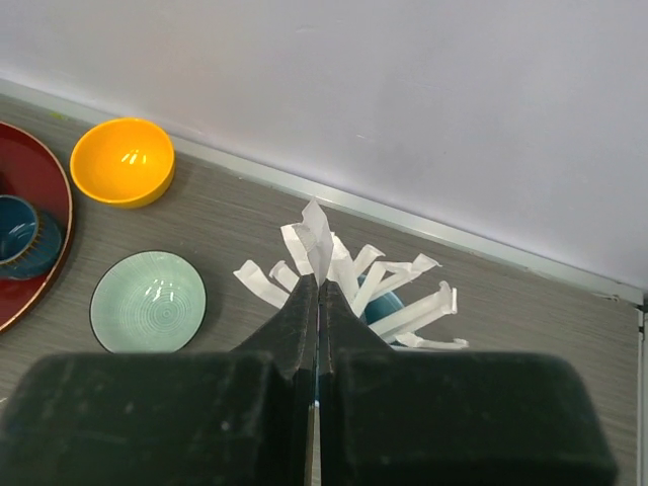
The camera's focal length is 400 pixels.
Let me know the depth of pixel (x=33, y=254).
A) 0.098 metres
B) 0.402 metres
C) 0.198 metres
B)
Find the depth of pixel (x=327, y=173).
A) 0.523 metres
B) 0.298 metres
A)
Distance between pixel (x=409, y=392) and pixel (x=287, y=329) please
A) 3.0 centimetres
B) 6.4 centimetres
B)
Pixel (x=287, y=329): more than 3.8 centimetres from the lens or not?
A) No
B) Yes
B)
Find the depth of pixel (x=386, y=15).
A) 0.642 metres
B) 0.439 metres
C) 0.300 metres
C)
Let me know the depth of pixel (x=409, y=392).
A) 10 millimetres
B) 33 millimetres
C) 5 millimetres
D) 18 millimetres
B)
